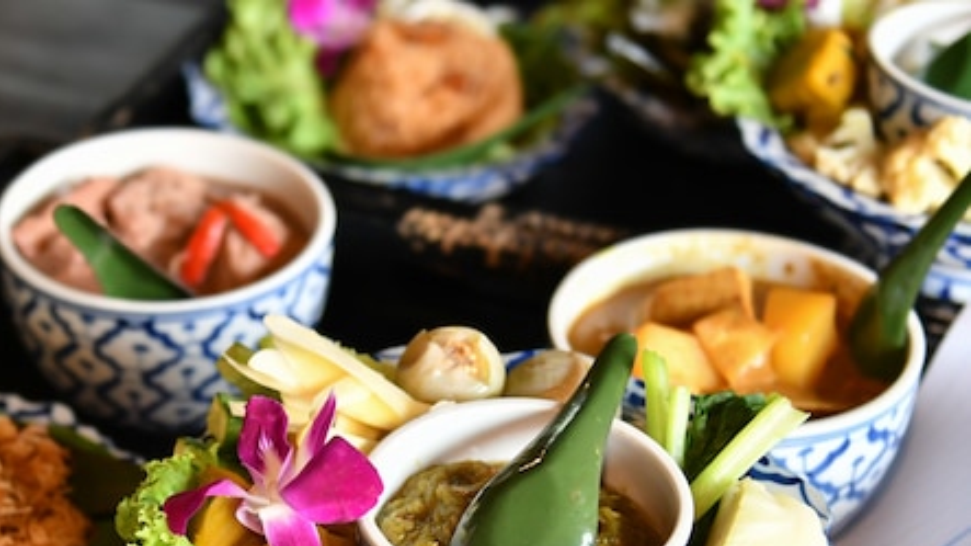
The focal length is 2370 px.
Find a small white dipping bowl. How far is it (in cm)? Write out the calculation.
Pixel: (777, 259)
Opposite edges: (623, 242), (895, 448)
Apparent span = √((895 - 623)² + (448 - 242)²) = 341 px
True span ≈ 11.3 cm
Distance from the camera = focal length · true span / apparent span = 2370 · 11.3 / 341 = 78.5 cm
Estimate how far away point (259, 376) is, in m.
0.690
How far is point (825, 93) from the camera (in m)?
0.865
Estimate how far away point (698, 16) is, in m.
0.968
